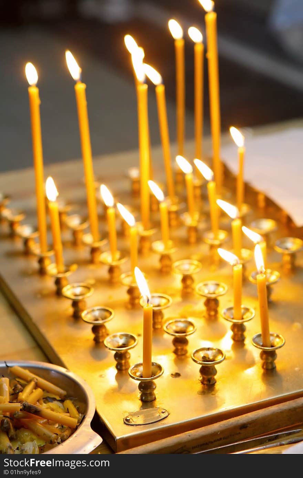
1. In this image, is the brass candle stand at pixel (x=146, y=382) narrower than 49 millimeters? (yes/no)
yes
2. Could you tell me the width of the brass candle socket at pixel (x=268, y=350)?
31 millimeters
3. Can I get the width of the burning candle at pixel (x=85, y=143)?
9 millimeters
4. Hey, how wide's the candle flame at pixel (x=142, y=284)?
7 millimeters
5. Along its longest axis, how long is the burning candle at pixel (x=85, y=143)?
194 millimeters
